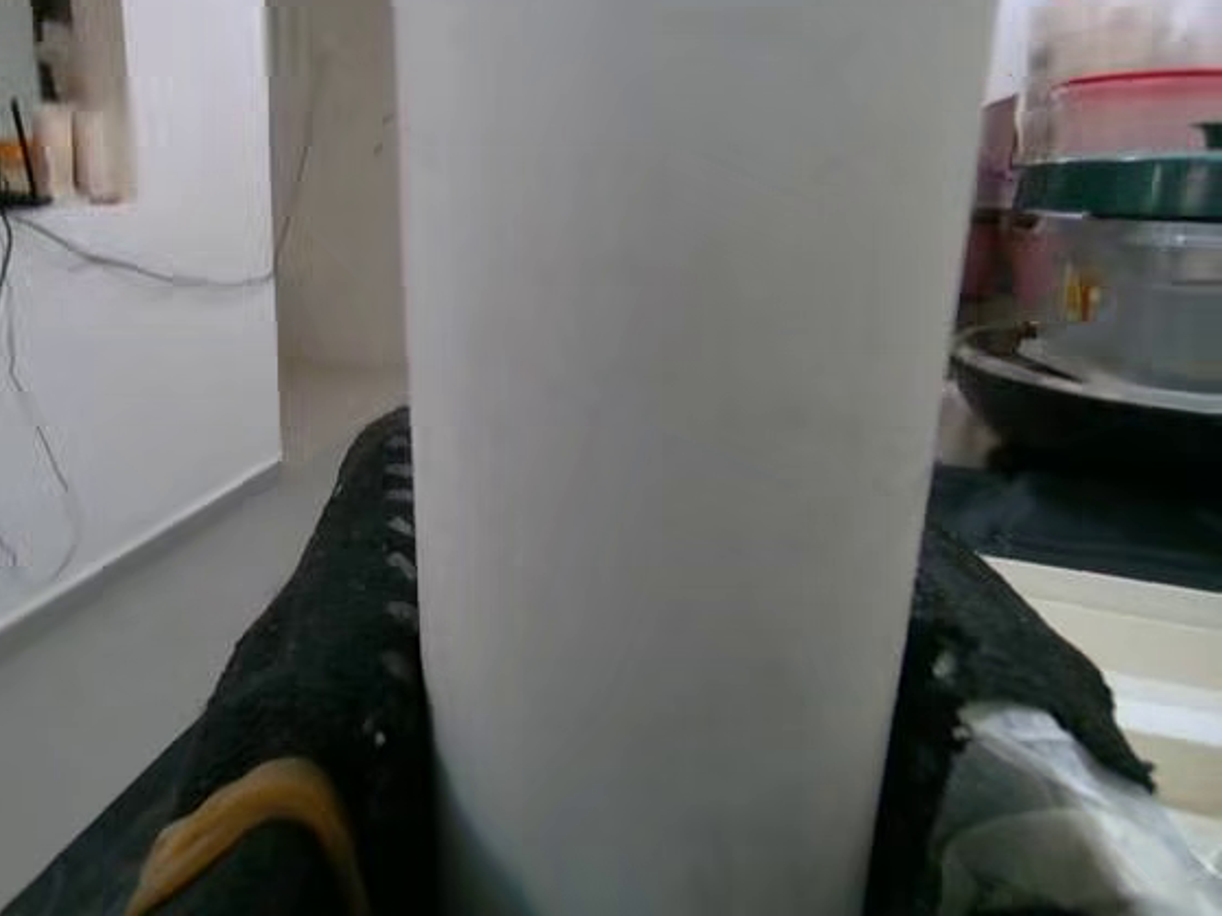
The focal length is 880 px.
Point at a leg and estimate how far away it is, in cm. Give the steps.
Position in the image: (685, 394)
Edge pixels: (409, 391), (938, 391)
Span in pixels = 938 − 409 = 529 px
Actual span ≈ 3.5 cm
Depth = focal length × actual span ÷ span in pixels = 880 × 3.5 ÷ 529 = 5.8 cm
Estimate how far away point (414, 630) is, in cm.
6.2
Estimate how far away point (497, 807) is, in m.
0.057
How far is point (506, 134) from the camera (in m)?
0.055
